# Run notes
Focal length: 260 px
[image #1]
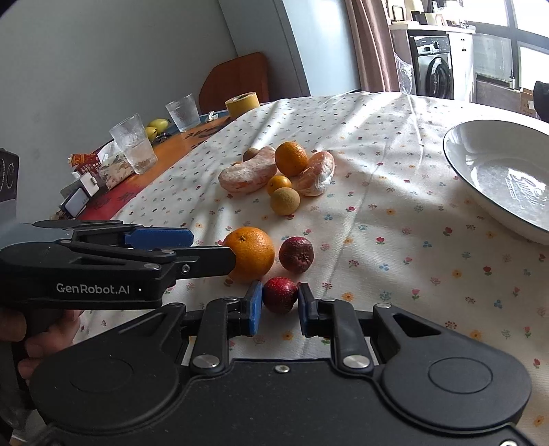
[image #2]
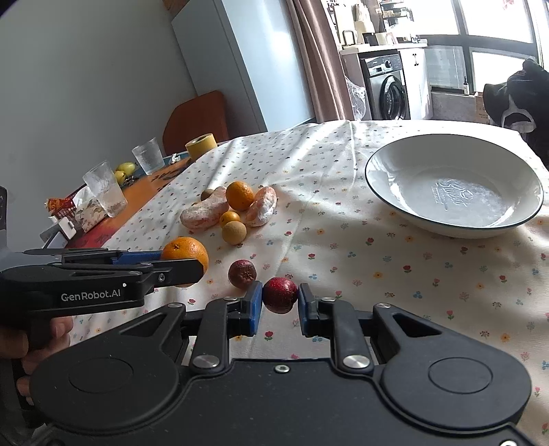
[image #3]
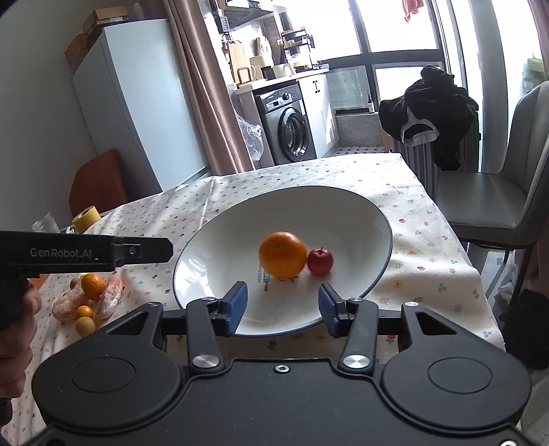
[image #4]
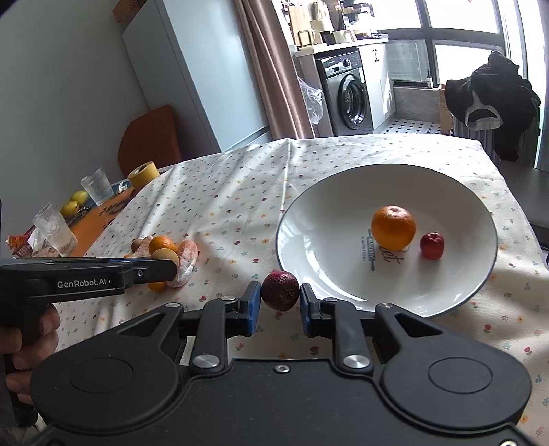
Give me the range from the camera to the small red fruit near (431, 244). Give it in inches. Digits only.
7.7
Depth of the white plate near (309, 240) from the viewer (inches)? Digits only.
10.0
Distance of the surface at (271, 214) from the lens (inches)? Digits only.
13.1
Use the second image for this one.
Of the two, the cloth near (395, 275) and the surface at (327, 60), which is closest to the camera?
cloth near (395, 275)
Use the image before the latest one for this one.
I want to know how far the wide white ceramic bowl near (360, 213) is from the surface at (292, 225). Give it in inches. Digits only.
3.3
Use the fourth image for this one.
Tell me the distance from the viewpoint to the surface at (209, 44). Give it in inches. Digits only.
33.8
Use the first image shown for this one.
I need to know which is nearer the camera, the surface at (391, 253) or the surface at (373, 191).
surface at (391, 253)
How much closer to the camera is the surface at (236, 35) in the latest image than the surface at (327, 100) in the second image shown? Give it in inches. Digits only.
10.0
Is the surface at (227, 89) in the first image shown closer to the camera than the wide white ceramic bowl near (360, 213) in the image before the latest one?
no
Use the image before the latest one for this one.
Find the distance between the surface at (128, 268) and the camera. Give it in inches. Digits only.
12.8
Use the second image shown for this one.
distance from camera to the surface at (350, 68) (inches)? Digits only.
54.2
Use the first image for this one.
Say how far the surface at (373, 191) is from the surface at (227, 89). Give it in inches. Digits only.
45.2
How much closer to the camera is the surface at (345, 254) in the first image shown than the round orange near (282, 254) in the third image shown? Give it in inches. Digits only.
1.2
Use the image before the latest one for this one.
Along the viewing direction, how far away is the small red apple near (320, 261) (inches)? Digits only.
8.6
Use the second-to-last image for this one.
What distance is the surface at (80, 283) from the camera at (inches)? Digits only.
11.4
